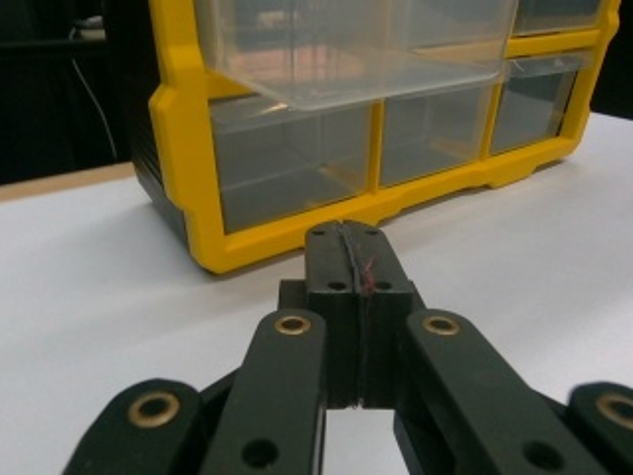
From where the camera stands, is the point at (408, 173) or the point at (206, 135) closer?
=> The point at (206, 135)
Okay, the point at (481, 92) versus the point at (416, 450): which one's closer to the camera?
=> The point at (416, 450)
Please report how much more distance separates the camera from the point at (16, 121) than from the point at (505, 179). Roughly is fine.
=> 1.00 m
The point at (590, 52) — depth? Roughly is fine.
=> 0.38 m
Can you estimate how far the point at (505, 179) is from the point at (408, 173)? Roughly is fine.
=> 0.11 m
